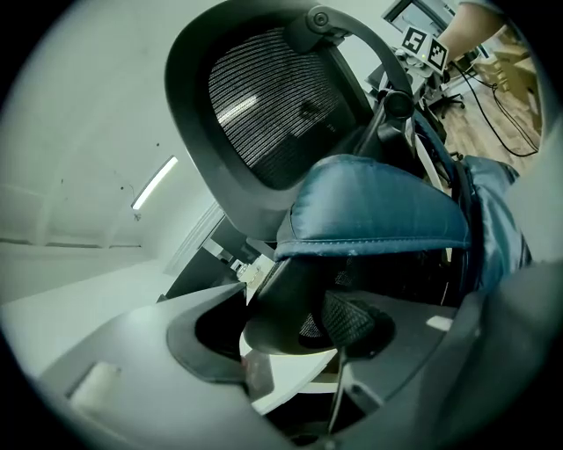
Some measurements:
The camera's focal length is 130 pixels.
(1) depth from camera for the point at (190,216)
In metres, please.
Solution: 2.605 m.
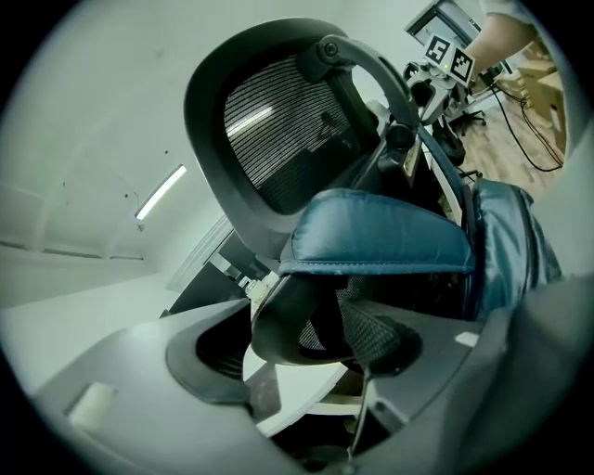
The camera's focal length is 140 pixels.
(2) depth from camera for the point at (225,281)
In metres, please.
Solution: 0.825 m.
